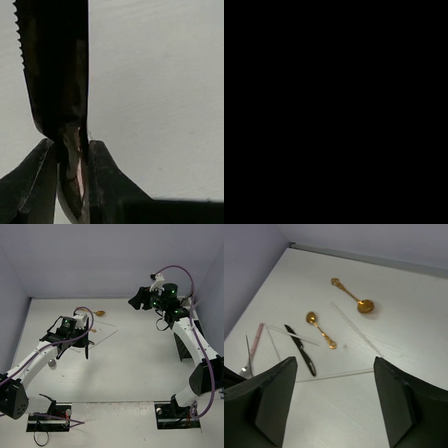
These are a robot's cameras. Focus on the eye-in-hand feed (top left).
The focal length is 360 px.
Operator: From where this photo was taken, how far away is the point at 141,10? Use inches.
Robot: Its depth is about 10.4in.
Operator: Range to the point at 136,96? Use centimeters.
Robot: I'd estimate 27.7cm.
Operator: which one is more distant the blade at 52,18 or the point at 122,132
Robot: The more distant is the point at 122,132.
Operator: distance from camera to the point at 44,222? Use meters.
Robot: Close to 0.109m.
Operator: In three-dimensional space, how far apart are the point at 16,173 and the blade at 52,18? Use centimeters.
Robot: Close to 4.5cm.
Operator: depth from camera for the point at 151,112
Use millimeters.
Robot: Roughly 284mm from the viewpoint.
